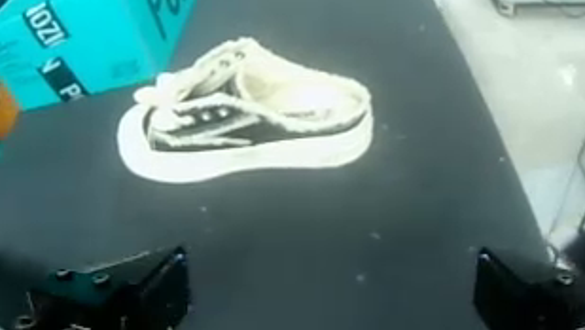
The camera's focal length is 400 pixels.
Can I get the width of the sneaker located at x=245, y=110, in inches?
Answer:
4.8in.
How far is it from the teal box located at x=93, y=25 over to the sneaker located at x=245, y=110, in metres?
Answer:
0.287m.
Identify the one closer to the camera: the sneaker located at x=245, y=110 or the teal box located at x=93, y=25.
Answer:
The sneaker.
